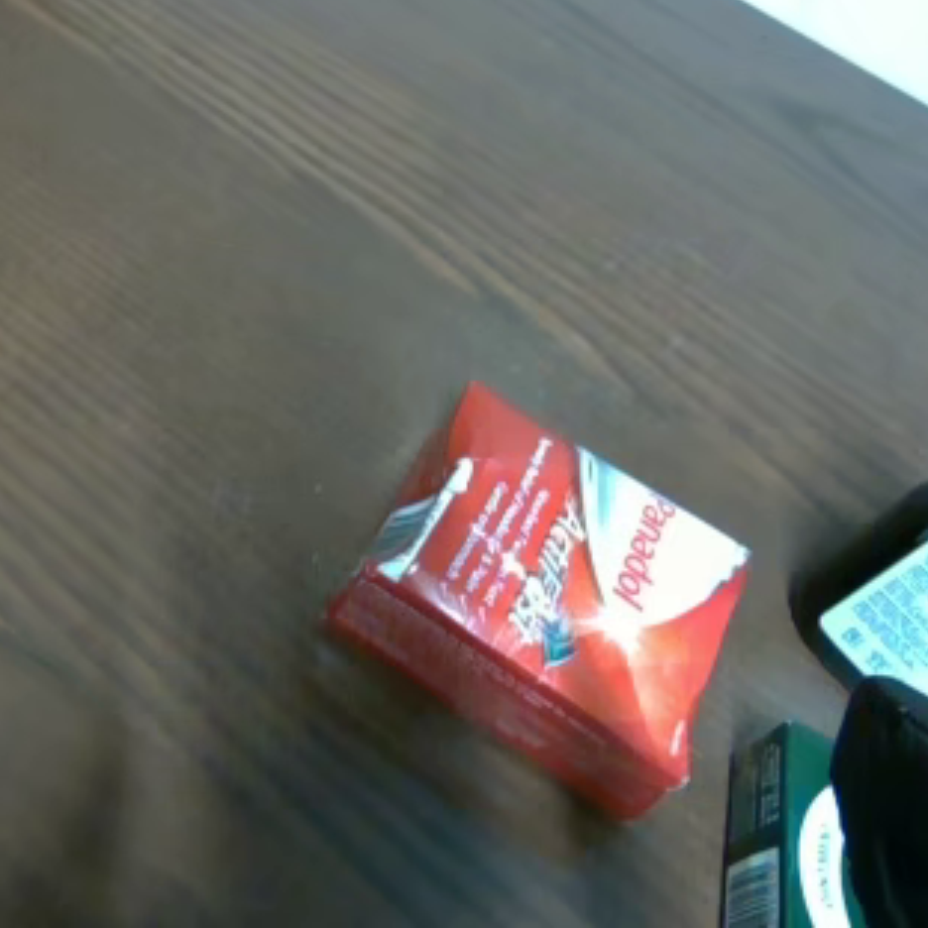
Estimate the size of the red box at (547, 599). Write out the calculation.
True span ≈ 8.0 cm
Edges: (401, 509), (700, 693)
Apparent span = sqrt((700 - 401)^2 + (693 - 509)^2) = 351 px
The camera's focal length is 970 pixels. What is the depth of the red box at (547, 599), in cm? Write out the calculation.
Distance from the camera = focal length * true span / apparent span = 970 * 8.0 / 351 = 22.1 cm
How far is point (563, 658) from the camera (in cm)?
21.2
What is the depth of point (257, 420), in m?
0.268
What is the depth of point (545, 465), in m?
0.241
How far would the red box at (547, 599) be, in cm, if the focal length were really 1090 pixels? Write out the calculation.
Distance from the camera = focal length * true span / apparent span = 1090 * 8.0 / 351 = 24.8 cm
